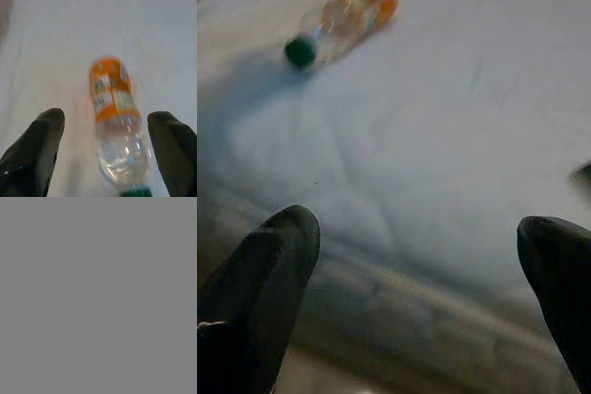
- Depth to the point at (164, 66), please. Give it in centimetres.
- Looks like 28cm.
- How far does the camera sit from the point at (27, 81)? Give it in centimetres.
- Roughly 29cm.
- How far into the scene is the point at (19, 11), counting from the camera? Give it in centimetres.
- 45cm.
